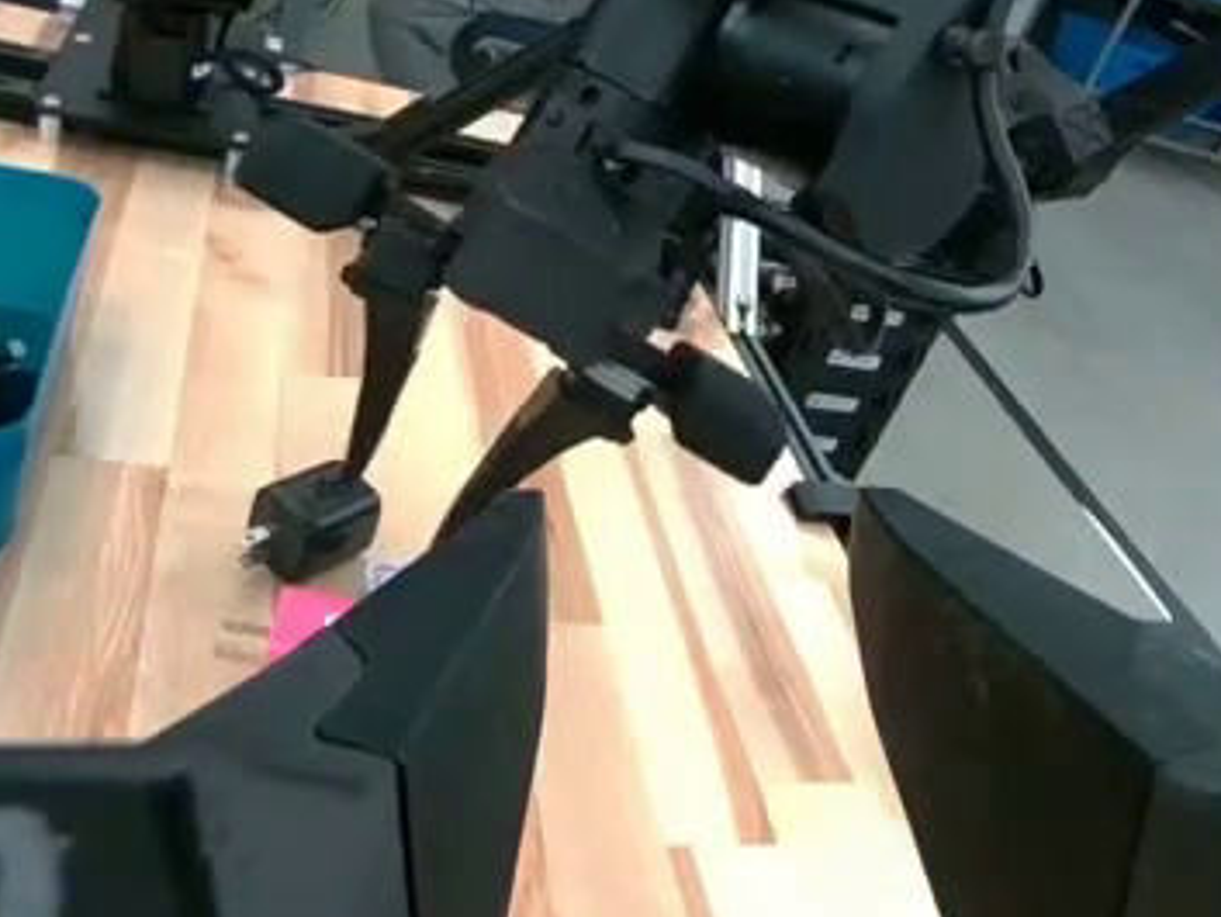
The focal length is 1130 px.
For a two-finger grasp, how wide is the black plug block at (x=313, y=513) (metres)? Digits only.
0.052
